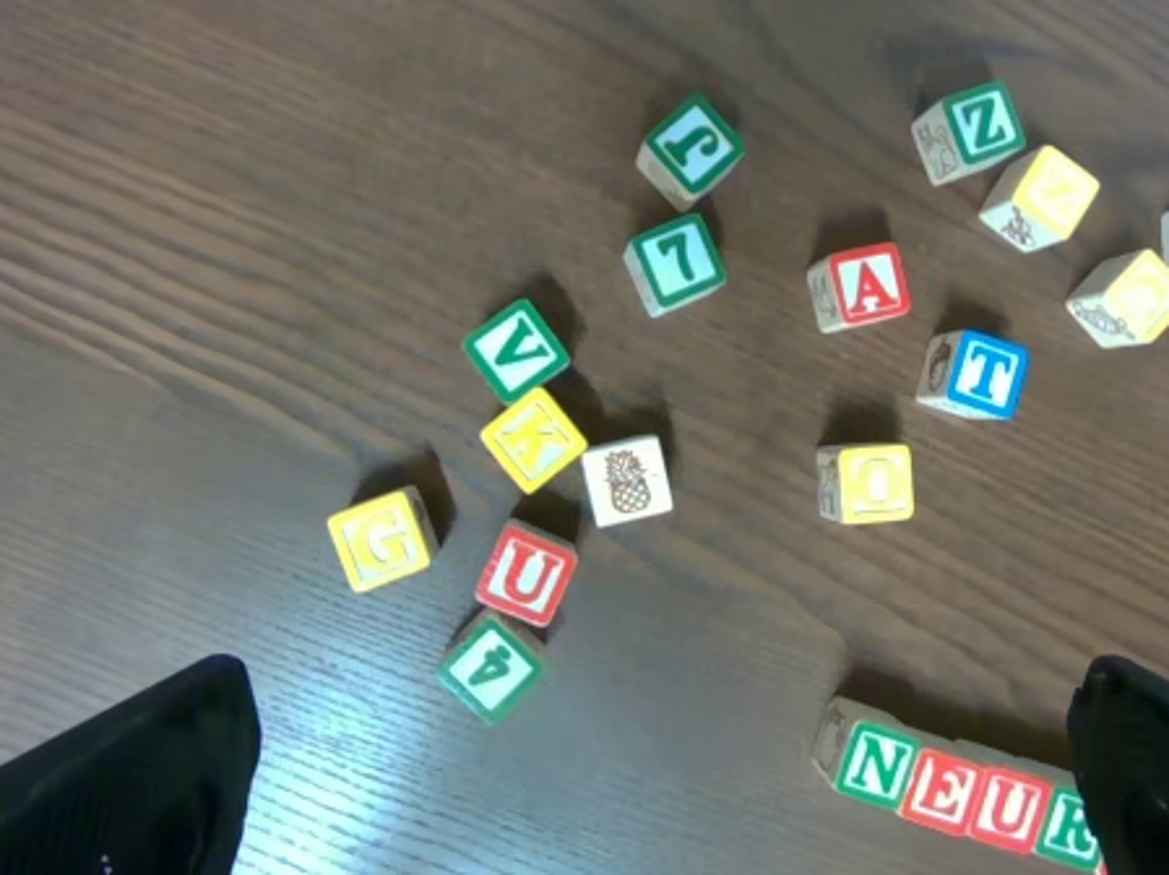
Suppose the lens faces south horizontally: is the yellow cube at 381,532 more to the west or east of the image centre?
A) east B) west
A
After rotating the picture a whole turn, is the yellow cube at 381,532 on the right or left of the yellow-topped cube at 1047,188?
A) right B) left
B
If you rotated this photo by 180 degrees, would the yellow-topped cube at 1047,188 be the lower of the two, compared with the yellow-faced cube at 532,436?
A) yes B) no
A
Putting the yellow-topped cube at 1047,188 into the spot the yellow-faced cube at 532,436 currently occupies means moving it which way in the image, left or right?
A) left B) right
A
